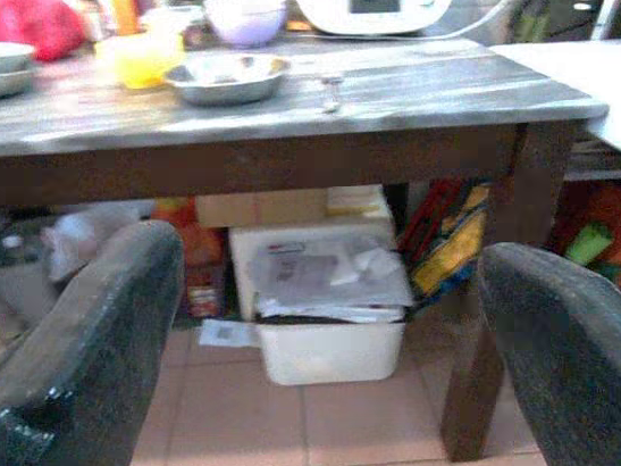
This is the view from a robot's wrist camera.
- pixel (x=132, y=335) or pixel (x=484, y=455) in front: Pixel (x=132, y=335)
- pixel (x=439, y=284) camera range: 104.9 centimetres
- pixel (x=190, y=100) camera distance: 51.8 centimetres
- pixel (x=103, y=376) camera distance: 6.3 centimetres
